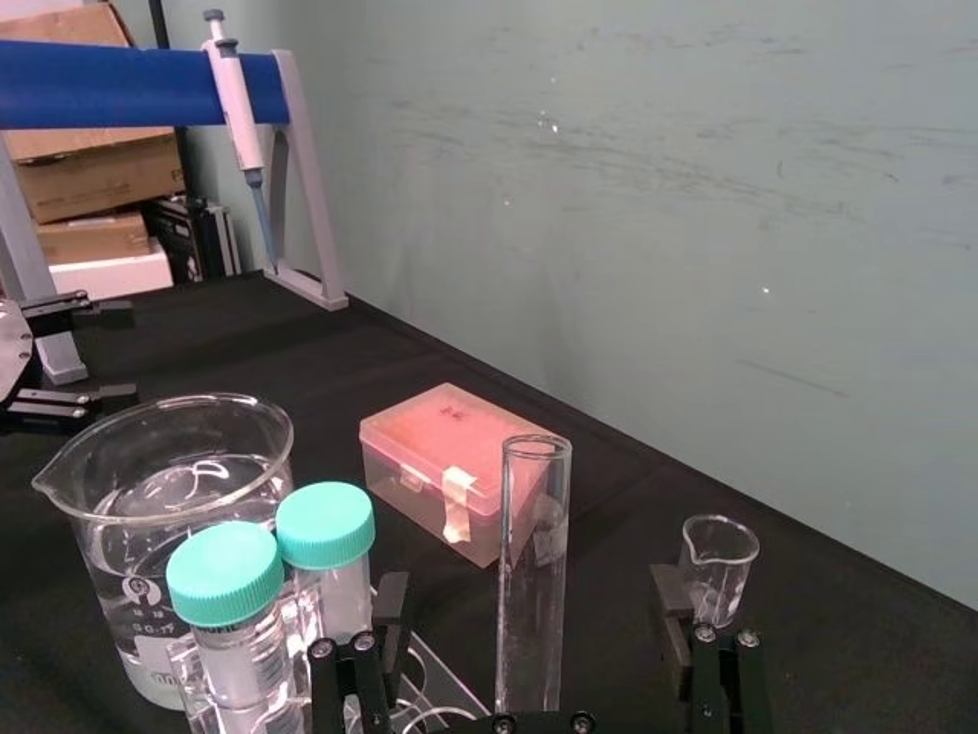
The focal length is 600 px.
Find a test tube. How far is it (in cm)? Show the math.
Pixel: (324, 520)
Edges: (288, 562), (367, 562)
Size in pixels = 367 - 288 = 79 px
Physical size ≈ 2.8 cm
Distance from the camera = focal length × physical size / size in pixels = 600 × 2.8 / 79 = 21.3 cm
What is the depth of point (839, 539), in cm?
68.9
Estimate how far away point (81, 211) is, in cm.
161.3
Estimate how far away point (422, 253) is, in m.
1.106
